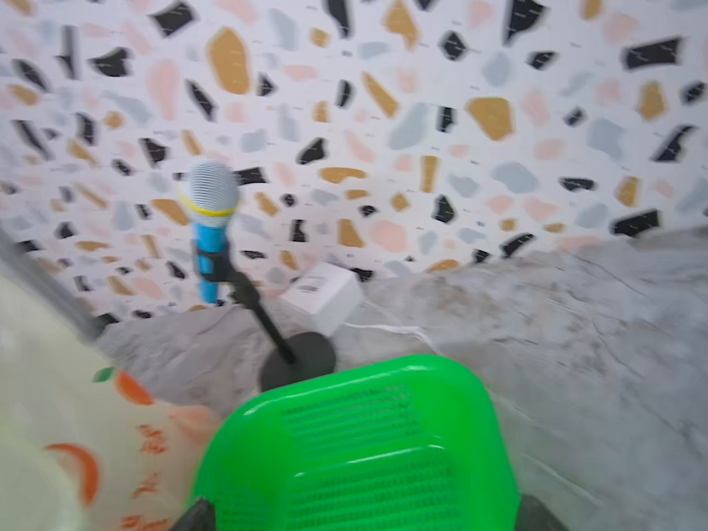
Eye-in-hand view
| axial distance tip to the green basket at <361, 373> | 9.0 in |
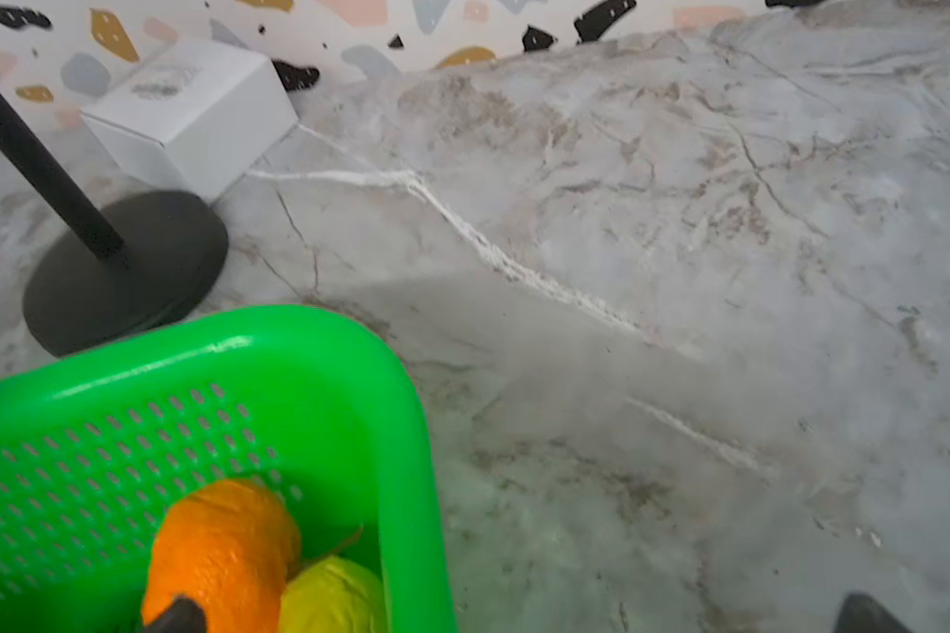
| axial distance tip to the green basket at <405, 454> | 3.1 in |
